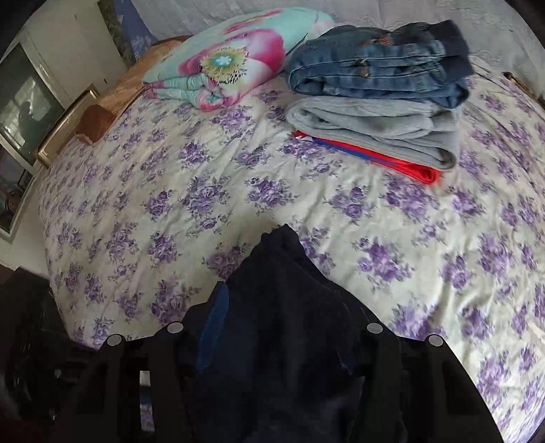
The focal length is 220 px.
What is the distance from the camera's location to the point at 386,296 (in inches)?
7.38

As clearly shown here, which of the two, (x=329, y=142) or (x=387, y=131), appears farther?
(x=329, y=142)

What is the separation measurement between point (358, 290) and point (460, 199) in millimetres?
197

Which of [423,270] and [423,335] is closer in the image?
[423,335]

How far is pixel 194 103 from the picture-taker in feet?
1.28

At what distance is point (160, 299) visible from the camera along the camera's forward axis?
0.778ft

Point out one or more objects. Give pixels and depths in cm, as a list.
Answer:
- rolled flowered quilt [232,57]: 31.2 cm
- pants [285,279]: 18.3 cm

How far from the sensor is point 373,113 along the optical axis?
0.684 ft

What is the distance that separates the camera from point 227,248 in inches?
9.87

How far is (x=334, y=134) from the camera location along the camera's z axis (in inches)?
10.47

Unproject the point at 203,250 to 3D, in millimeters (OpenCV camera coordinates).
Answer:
(-85, 35, 256)

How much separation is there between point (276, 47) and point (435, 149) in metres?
0.36

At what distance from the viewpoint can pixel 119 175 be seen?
36.8cm

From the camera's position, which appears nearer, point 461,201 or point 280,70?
point 461,201

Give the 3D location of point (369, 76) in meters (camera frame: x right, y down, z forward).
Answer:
(0.100, -0.154, 0.174)

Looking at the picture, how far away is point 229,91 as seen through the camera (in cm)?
33.6

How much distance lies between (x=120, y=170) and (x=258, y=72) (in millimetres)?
348

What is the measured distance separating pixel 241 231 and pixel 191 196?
10.1 centimetres
